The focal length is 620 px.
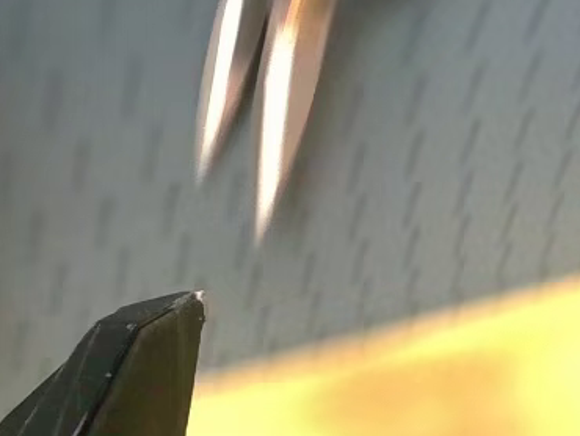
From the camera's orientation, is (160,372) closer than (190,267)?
Yes

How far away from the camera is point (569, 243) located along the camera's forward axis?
28.3 centimetres

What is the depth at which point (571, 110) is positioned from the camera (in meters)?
0.249

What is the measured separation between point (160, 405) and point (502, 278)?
23.5 centimetres

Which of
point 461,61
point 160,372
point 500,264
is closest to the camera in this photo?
point 160,372

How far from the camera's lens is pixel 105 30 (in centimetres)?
21.0

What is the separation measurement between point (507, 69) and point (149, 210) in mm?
147

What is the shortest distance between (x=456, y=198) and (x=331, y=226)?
0.183 ft

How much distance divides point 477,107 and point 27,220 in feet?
0.577

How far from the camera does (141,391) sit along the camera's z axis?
77 millimetres

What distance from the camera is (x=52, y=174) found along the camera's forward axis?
0.759 feet

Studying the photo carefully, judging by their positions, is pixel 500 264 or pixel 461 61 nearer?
pixel 461 61

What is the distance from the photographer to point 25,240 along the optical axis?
24.4cm

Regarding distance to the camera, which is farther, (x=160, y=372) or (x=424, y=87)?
(x=424, y=87)

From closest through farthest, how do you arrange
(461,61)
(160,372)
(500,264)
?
(160,372)
(461,61)
(500,264)

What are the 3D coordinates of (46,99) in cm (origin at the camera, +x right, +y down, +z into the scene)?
(-8.1, -3.9, 21.9)

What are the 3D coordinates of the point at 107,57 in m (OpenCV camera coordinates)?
(-0.059, -0.052, 0.213)

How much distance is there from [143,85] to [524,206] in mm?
167

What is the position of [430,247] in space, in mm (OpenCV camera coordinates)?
(63, 13, 272)

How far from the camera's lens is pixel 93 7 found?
0.678ft

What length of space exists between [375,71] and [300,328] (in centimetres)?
12.5

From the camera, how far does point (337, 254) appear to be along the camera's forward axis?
267 millimetres

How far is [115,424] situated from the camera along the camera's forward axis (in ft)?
0.231
